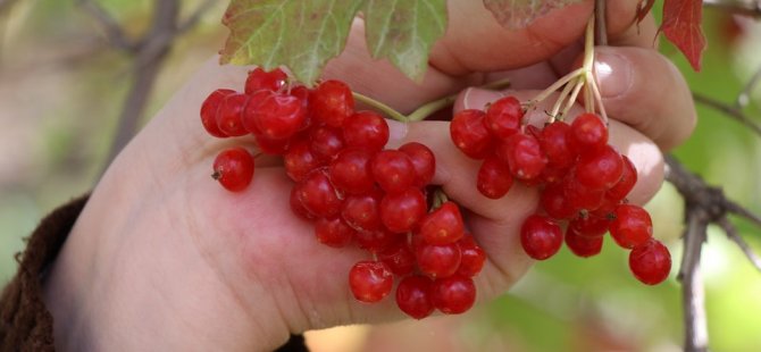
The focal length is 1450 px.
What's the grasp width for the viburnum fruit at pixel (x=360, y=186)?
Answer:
4.8 centimeters wide.
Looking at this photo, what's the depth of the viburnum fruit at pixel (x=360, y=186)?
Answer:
I'd say 29.7 centimeters.
